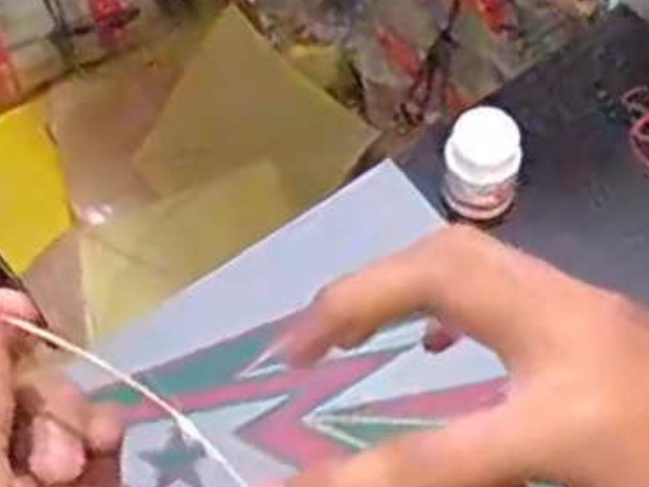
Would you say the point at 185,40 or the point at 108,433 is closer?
the point at 108,433

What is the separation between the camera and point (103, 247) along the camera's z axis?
1690 millimetres

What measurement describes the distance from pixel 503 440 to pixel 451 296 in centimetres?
4.1

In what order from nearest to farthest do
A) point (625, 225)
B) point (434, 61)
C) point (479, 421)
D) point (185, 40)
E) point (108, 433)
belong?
point (479, 421) < point (108, 433) < point (625, 225) < point (434, 61) < point (185, 40)

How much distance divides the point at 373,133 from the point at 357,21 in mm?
189

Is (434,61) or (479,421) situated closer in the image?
(479,421)

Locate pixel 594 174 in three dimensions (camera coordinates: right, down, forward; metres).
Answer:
(0.232, -0.059, 0.938)

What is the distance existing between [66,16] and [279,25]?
401 mm

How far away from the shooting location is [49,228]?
1.897 metres

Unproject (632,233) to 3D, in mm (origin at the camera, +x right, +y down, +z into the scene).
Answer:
(264, -8, 933)

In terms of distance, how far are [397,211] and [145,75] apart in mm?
1063

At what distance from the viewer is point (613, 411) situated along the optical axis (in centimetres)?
28.8

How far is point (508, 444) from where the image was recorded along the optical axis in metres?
0.285

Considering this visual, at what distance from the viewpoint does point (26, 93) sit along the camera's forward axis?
1.840 m

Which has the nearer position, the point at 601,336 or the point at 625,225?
the point at 601,336

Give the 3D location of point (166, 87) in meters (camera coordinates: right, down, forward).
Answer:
(-0.273, -0.269, 1.921)

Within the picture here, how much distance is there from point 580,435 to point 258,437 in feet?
1.841

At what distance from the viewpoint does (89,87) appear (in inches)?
74.11

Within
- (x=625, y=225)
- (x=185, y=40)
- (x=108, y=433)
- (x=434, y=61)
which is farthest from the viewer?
(x=185, y=40)

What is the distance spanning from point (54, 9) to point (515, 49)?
925 mm

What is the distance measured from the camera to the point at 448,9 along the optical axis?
1248 millimetres

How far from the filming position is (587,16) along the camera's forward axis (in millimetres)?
1050

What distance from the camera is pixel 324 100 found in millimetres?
1658
